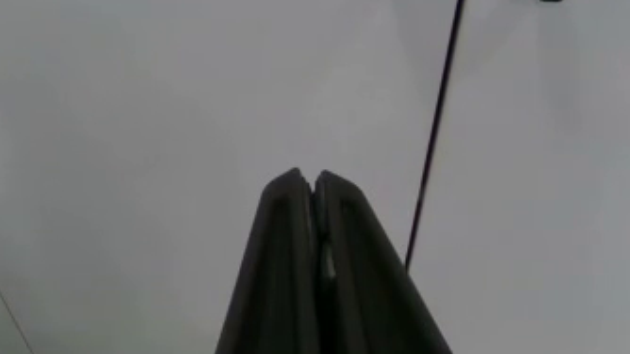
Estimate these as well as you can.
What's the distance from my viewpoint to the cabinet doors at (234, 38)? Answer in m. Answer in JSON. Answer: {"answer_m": 0.374}
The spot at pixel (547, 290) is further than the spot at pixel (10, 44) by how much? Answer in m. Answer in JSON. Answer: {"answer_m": 0.098}
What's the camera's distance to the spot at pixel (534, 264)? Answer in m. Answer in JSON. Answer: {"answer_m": 0.473}
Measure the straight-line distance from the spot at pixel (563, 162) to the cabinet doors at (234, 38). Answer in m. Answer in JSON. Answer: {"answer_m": 0.224}
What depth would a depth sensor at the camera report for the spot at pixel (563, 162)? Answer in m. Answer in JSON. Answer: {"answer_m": 0.409}
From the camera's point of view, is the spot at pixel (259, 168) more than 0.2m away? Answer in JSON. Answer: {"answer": true}
